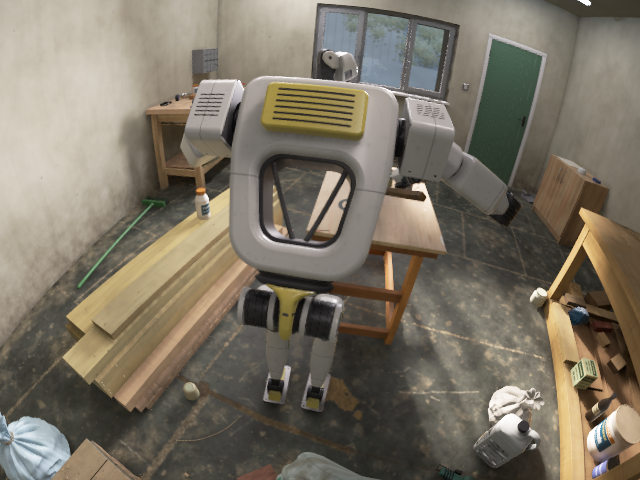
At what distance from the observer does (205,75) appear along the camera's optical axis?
3.54 m

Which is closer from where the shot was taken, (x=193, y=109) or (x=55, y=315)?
(x=193, y=109)

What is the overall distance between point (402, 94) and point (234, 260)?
9.941ft

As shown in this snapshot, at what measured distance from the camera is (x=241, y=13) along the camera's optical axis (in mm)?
3298

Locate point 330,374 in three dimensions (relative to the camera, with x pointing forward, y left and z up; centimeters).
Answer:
(153.3, -5.4, -69.8)

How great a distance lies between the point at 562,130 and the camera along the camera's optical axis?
3271 mm

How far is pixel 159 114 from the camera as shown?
2.63 metres

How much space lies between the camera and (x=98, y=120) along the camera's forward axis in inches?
78.02

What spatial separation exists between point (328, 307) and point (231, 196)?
0.37 metres

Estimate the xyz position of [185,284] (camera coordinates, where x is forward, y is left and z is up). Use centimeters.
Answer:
(155.4, 71.3, -23.6)

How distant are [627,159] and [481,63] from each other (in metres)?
2.15

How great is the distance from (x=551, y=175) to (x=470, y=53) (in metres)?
1.82

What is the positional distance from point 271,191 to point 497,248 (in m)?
2.55

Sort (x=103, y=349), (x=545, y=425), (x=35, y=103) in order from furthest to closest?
(x=35, y=103) → (x=545, y=425) → (x=103, y=349)

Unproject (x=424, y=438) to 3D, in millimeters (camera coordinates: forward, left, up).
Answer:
(1239, -499, -947)

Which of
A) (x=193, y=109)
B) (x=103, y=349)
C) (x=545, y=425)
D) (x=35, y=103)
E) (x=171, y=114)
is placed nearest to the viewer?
(x=193, y=109)

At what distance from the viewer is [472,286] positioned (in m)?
2.18

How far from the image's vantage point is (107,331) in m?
1.12

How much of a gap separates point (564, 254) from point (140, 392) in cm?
381.4

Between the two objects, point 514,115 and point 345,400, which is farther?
point 514,115

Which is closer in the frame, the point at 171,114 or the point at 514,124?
the point at 171,114

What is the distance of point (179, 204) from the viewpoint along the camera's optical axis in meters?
2.83

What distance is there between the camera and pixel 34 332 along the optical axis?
4.576 ft
